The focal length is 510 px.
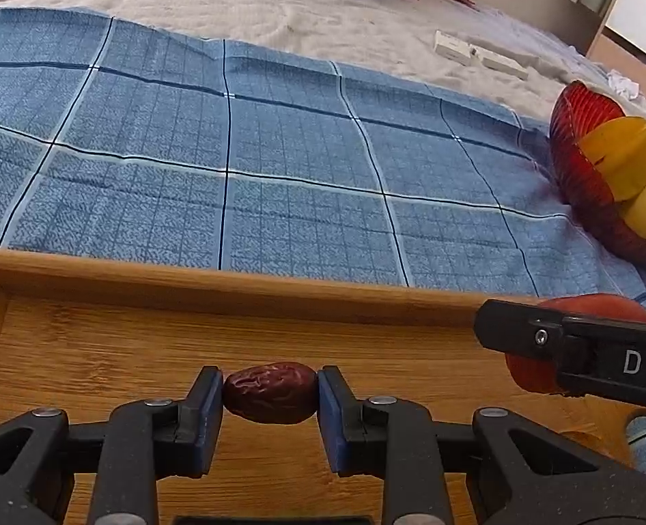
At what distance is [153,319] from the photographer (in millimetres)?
199

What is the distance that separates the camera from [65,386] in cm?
16.5

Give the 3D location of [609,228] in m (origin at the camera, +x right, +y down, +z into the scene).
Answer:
(0.262, -0.030, 0.412)

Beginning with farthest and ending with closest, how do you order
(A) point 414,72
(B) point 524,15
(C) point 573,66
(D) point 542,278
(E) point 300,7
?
(B) point 524,15, (C) point 573,66, (E) point 300,7, (A) point 414,72, (D) point 542,278

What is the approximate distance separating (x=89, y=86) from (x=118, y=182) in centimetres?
10.7

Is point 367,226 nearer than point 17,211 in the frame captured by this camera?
No

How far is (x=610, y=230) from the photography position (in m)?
0.412

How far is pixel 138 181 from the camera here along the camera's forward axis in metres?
0.269

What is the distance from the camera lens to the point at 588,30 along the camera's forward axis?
147.7 centimetres

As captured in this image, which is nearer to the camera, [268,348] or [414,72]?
[268,348]

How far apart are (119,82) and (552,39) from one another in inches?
55.47

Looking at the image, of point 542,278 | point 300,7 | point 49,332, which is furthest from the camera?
point 300,7

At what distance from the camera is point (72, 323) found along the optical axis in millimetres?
183

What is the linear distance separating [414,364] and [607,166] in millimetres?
336

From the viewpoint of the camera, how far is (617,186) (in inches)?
16.95

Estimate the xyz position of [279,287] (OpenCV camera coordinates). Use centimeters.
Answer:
(-1.8, 1.0, 21.7)

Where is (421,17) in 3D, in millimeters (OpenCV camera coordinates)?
(196, -462, 880)

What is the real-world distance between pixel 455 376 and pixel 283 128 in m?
0.216

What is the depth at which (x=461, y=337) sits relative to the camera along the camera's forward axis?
0.256 metres

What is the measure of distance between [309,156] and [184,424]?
26.6 centimetres

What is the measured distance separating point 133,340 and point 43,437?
114 millimetres

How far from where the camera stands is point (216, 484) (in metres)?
0.161

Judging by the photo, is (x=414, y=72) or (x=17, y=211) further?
(x=414, y=72)
